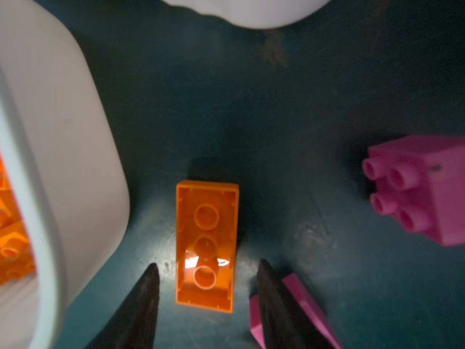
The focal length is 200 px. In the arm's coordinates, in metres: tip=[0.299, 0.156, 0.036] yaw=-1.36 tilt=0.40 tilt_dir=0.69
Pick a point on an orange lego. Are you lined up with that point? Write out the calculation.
Orange lego: at (206, 241)
Where the gripper would land: (206, 258)
Gap right in the picture ≈ 0.000 m
Gap up in the picture ≈ 0.009 m
Picture right, in the arm's axes = (cos(yaw), sin(yaw)) = (cos(-1.36), sin(-1.36)) = (0.209, -0.978)
Picture up, in the arm's axes = (-sin(yaw), cos(yaw)) = (0.978, 0.209)
Move = gap right × picture right + gap up × picture up = 0.000 × (0.209, -0.978) + 0.009 × (0.978, 0.209) = (0.009, 0.002) m
Goal = tip + move = (0.299, 0.156) + (0.009, 0.002) = (0.308, 0.158) m
Distance to move = √(0.009² + 0.002²) = 0.009 m
Lined up (within 0.02 m)? 0.009 < 0.02, so yes
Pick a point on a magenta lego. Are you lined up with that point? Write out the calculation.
Magenta lego: at (431, 193)
Where the gripper would land: (206, 258)
Gap right in the picture ≈ 0.084 m
Gap up in the picture ≈ 0.042 m
Picture right, in the arm's axes = (cos(yaw), sin(yaw)) = (cos(-1.36), sin(-1.36)) = (0.209, -0.978)
Picture up, in the arm's axes = (-sin(yaw), cos(yaw)) = (0.978, 0.209)
Move = gap right × picture right + gap up × picture up = 0.084 × (0.209, -0.978) + 0.042 × (0.978, 0.209) = (0.059, -0.073) m
Goal = tip + move = (0.299, 0.156) + (0.059, -0.073) = (0.358, 0.083) m
Distance to move = √(0.059² + (-0.073)²) = 0.094 m
Lined up (within 0.02 m)? 0.094 ≥ 0.02, so no
